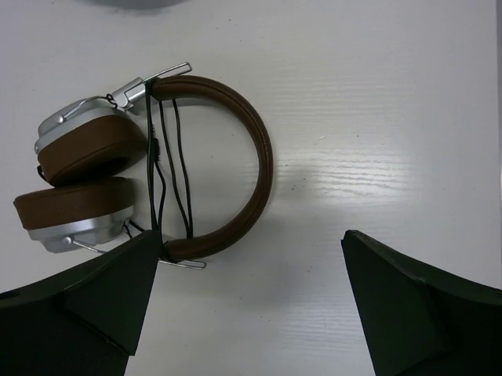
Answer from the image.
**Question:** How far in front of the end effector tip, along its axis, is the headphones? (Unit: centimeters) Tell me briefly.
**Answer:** 8.2 cm more.

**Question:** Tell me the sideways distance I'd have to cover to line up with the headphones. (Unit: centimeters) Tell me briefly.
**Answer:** 11.0 cm left, more or less.

